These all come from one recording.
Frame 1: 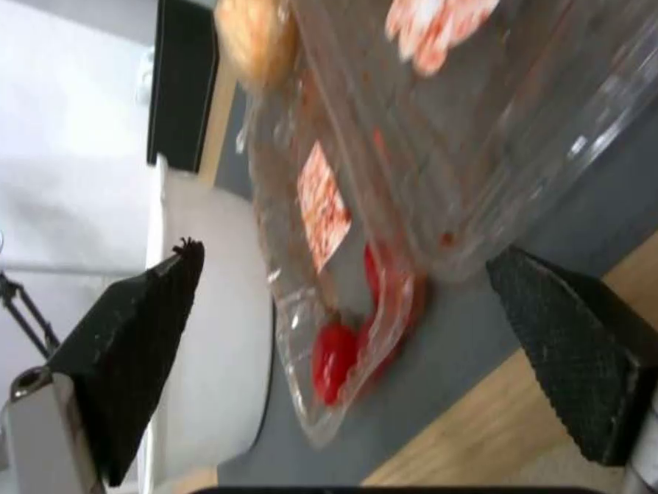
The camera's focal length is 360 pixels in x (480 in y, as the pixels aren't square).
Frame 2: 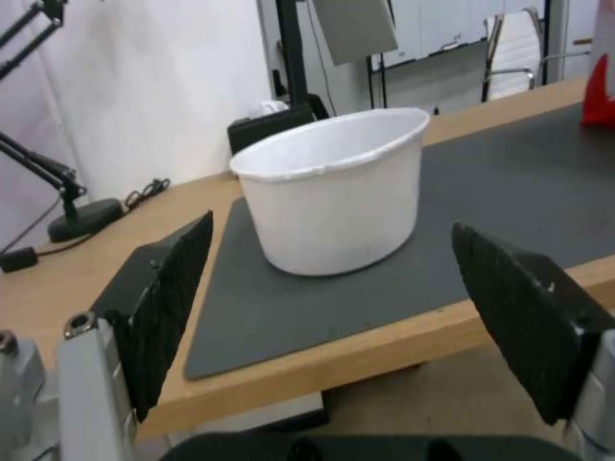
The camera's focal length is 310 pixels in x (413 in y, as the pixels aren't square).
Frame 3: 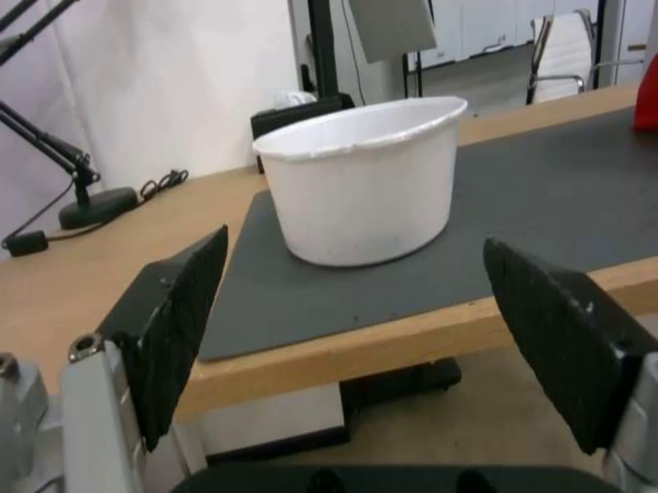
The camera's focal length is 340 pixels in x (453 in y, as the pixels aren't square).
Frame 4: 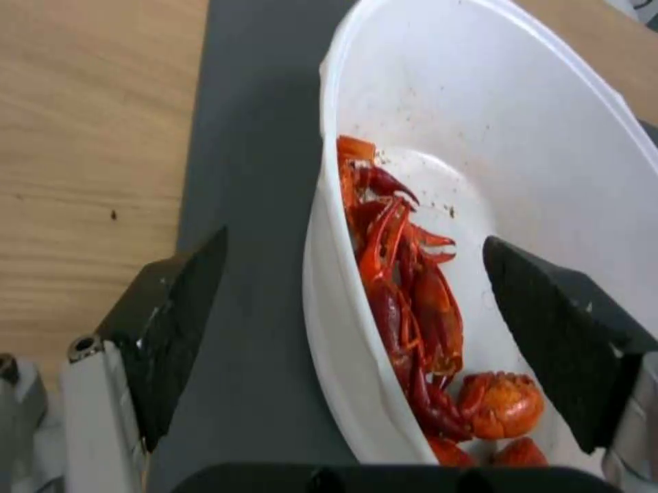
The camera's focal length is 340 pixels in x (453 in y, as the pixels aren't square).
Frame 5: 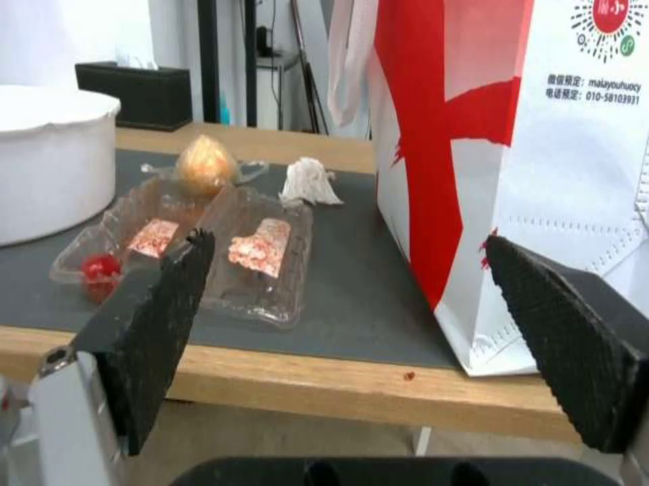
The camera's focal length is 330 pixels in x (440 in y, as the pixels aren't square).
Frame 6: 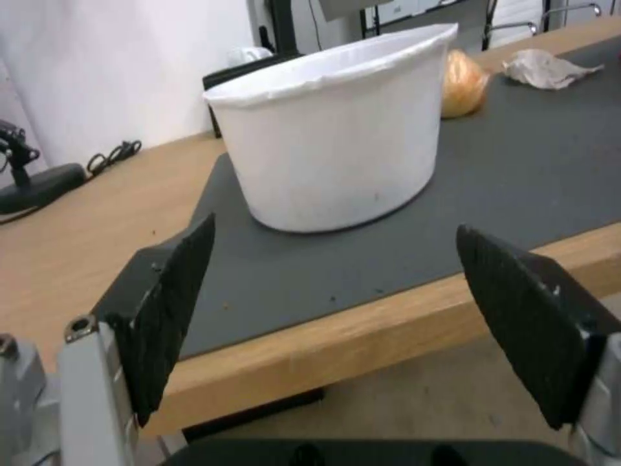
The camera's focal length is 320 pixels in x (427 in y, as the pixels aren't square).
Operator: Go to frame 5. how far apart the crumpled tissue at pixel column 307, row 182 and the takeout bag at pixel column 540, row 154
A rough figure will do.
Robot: Approximately 0.36 metres.
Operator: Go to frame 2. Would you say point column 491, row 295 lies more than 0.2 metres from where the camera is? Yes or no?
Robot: No.
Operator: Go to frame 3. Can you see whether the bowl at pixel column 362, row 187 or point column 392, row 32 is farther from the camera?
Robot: My answer is point column 392, row 32.
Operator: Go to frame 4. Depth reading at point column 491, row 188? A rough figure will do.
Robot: 0.26 metres or so.
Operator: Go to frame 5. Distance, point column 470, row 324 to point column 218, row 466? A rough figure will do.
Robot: The distance is about 0.25 metres.
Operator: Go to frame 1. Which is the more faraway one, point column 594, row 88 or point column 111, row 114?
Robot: That would be point column 111, row 114.
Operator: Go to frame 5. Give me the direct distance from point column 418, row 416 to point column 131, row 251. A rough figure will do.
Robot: Just about 0.30 metres.
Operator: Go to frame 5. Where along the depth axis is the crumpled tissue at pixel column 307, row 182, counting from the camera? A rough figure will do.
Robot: About 0.54 metres.
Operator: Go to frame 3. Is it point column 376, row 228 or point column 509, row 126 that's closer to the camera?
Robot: The nearer one is point column 376, row 228.
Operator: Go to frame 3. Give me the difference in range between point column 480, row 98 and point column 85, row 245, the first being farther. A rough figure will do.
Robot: About 2.48 metres.
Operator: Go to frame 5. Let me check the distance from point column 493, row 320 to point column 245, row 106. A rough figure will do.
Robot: I'd say 1.59 metres.
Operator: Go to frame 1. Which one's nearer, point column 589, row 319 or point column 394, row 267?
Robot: Point column 589, row 319 is closest.
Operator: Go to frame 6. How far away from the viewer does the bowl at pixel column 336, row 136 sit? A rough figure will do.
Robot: Roughly 0.21 metres.
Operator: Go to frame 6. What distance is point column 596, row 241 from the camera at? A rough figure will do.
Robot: About 0.18 metres from the camera.
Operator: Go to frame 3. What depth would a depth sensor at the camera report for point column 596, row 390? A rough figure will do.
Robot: I'd estimate 0.08 metres.
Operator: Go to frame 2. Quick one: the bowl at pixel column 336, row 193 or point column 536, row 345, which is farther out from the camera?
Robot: The bowl at pixel column 336, row 193 is farther.
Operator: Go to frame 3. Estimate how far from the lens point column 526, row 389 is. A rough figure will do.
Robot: Looks like 1.24 metres.
